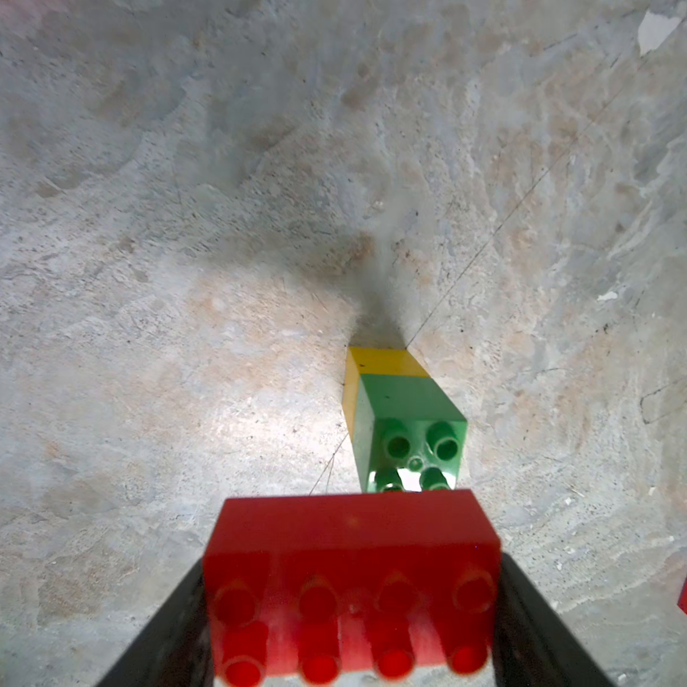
How far the fingers are from the red brick at (348, 528)? Answer in a sentence. The distance from the fingertips to the red brick at (348, 528) is 1.5 cm.
